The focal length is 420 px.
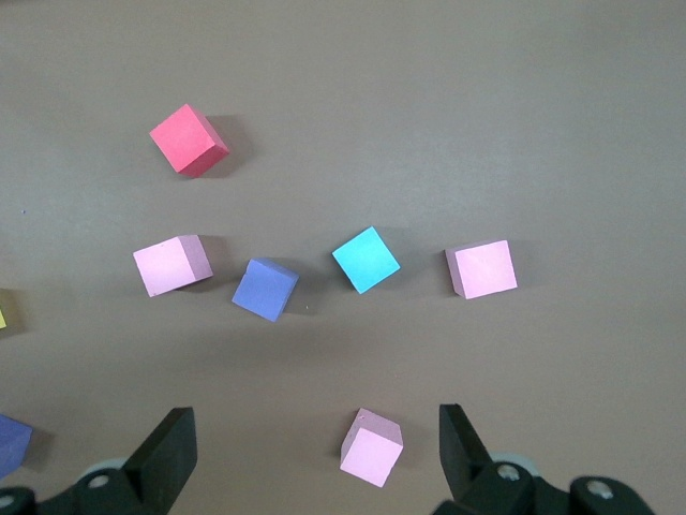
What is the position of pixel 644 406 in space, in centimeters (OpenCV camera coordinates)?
(40.3, 19.8, 55.3)

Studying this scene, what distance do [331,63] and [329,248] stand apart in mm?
241

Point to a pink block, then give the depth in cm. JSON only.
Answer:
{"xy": [372, 450], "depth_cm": 51.2}

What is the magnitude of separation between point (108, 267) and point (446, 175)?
47.7 cm

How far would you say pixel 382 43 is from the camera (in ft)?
1.749

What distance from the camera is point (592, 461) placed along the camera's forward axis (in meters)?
0.562

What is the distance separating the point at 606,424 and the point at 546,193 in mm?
323

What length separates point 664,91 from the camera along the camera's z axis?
0.521 meters

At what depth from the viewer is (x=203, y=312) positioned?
0.571 meters

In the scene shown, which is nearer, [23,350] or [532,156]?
[532,156]

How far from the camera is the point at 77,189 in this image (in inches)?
22.26

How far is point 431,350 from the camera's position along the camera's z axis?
56.0 cm

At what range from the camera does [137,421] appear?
58.7cm

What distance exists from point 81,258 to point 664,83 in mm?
803

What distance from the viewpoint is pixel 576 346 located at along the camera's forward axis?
0.551 metres

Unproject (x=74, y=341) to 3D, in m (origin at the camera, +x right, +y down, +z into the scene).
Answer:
(-0.384, 0.117, 0.582)

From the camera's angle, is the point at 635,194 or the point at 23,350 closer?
the point at 635,194
